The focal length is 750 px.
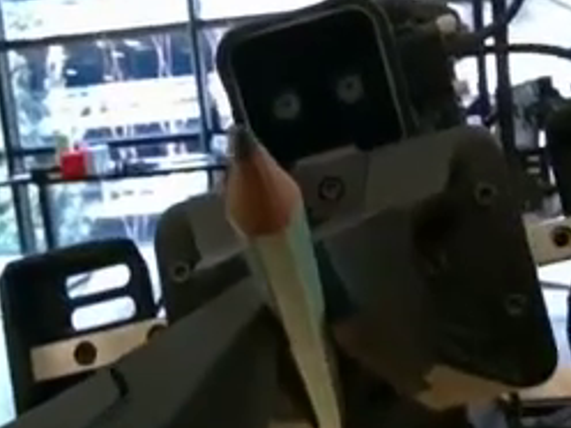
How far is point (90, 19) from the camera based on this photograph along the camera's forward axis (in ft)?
15.644

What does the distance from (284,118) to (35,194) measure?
5060 millimetres

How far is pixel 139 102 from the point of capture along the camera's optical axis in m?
4.833

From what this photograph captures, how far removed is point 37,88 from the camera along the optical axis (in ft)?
16.108

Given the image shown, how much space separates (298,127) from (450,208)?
0.195 ft

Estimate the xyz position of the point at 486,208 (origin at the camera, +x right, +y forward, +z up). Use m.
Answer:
(0.042, 0.151, 0.001)

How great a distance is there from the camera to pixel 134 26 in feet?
15.539

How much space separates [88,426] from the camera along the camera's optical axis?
0.066 metres

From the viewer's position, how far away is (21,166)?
5024 millimetres

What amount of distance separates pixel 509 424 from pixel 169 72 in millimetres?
4317

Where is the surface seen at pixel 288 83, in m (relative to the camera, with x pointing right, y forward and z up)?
(0.001, 0.193, 0.034)

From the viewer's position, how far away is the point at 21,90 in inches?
194.00

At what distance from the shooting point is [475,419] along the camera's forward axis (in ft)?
2.287

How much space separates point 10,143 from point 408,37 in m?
5.151

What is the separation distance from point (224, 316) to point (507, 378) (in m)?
0.081

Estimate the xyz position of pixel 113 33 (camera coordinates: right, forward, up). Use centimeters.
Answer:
(-106.6, 476.8, 113.9)

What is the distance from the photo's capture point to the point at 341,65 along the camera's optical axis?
0.191 meters
